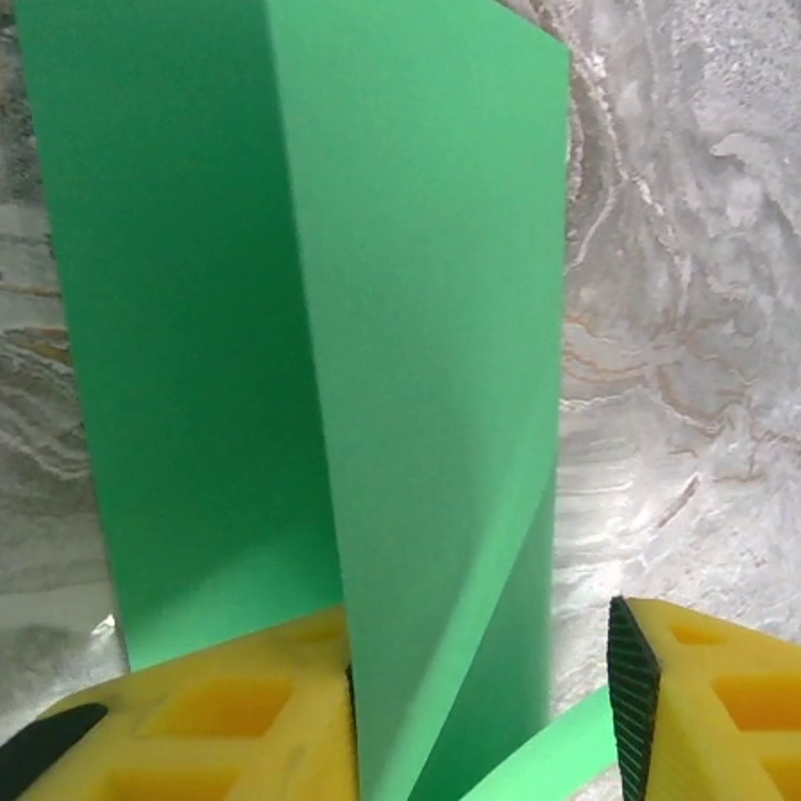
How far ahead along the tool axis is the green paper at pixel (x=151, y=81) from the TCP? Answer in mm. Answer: 20 mm
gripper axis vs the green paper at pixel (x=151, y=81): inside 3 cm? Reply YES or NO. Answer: NO
